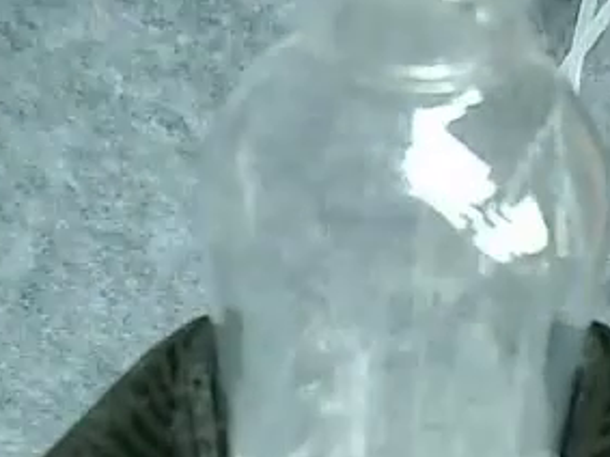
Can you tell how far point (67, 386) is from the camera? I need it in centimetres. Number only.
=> 25.2
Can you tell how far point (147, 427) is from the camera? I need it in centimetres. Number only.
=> 10.9
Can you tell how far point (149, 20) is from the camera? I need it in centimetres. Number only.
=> 21.9
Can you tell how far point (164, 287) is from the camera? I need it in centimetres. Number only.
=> 24.1
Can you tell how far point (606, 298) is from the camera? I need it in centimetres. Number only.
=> 23.2
